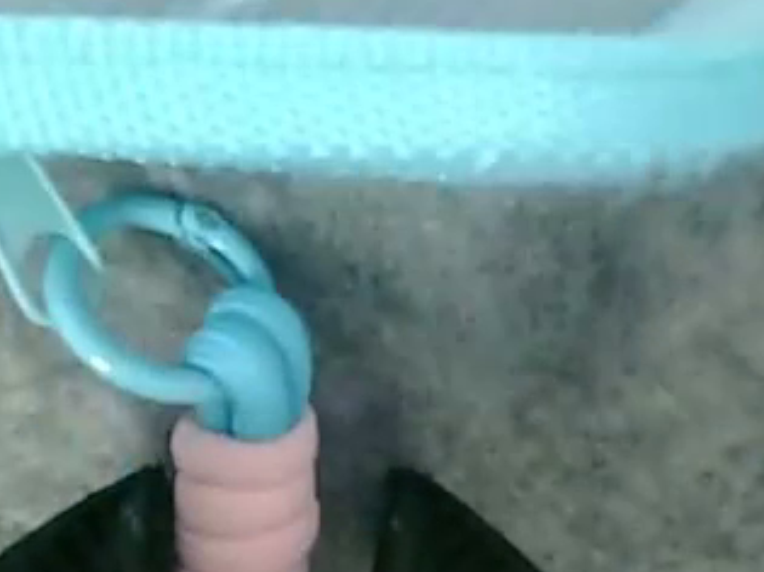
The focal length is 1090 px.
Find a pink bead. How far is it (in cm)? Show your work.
Location: (238, 568)
Opposite edges: (176, 551), (309, 562)
Size in pixels = √((309 − 176)² + (562 − 551)²) = 133 px
True size ≈ 1.4 cm
Distance from the camera = focal length × true size ÷ size in pixels = 1090 × 1.4 ÷ 133 = 11.5 cm
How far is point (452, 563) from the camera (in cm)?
10.8
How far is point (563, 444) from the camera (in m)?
0.121
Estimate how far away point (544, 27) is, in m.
0.108
